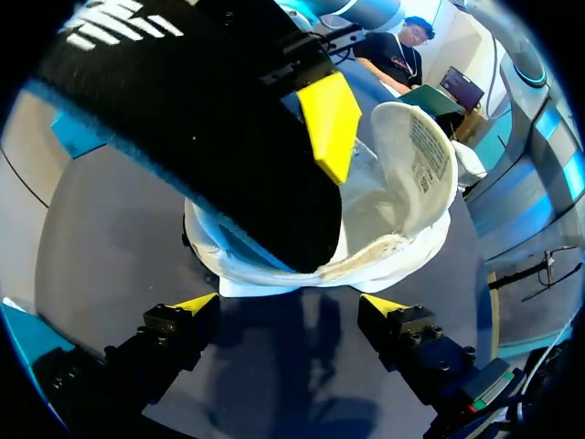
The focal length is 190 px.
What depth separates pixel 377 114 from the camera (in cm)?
10.0

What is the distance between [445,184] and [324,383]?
0.205 meters

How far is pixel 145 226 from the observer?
19.7 cm

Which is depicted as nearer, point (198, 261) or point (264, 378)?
point (264, 378)

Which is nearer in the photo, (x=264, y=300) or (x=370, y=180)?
(x=370, y=180)

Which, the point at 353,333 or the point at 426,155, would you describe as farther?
the point at 353,333

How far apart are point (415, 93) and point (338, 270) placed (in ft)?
3.385

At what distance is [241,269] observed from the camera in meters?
0.113

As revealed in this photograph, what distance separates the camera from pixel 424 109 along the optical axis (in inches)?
29.24

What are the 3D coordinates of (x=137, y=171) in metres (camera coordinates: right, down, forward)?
(-0.247, -0.084, 0.230)

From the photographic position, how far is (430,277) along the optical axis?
0.210 meters

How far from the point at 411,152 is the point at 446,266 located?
0.229 metres

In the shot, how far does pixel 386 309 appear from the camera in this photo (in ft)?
0.265

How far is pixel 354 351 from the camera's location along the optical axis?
0.543 ft

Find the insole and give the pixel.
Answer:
[202,120]

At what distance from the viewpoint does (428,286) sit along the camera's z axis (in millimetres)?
204

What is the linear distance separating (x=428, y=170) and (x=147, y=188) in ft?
1.033

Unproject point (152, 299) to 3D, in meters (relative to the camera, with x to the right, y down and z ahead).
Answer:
(-0.154, 0.084, 0.162)
